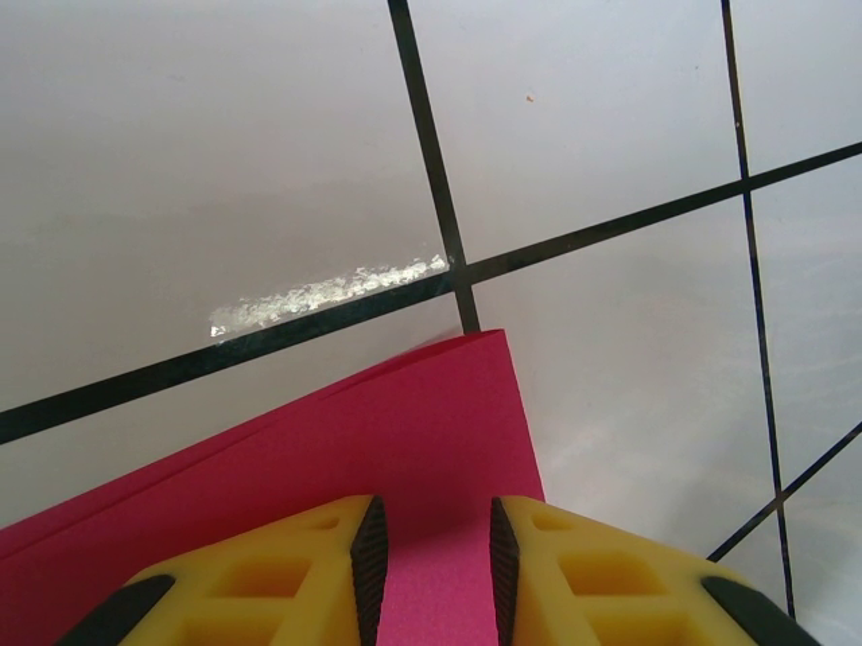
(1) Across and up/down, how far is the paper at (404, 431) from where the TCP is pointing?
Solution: 0.6 cm left, 1.3 cm up
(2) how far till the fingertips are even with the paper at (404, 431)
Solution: approximately 0.9 cm
